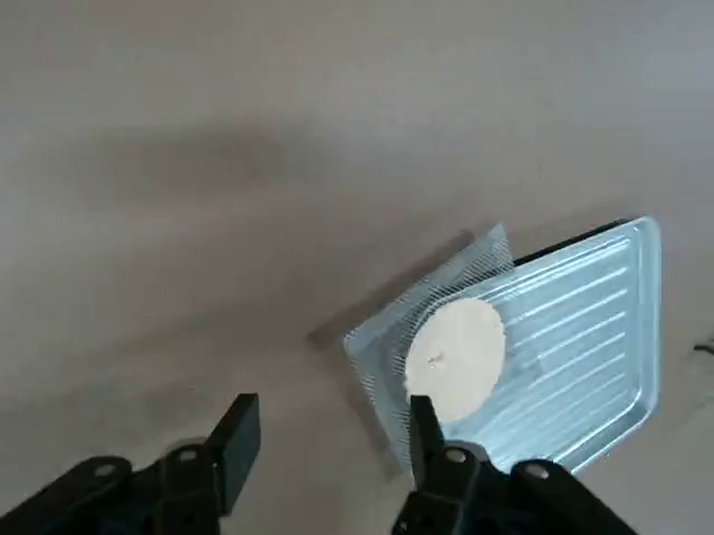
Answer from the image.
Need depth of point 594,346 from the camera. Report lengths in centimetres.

36.8

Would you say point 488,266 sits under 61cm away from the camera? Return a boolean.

true

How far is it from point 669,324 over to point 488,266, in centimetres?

26.3

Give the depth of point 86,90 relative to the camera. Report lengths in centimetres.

17.5

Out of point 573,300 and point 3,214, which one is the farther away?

point 573,300

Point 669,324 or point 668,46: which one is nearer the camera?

point 668,46

